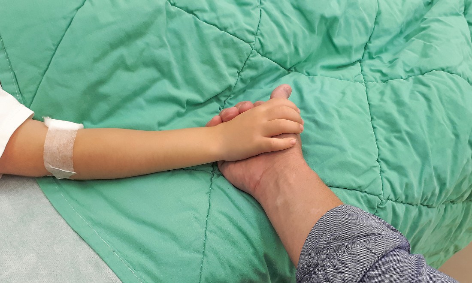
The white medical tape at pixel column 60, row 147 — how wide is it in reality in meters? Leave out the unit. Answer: 0.030
